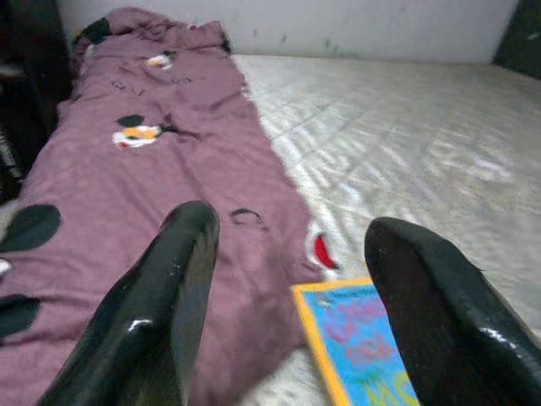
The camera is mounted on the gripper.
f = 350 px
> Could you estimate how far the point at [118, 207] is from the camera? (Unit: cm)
48.4 cm
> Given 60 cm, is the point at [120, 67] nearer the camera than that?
No
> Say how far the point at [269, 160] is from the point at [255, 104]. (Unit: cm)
34.3 cm
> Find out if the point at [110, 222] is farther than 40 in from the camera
No
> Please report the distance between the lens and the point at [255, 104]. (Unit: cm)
90.9 cm
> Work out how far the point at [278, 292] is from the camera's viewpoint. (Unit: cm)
32.4 cm
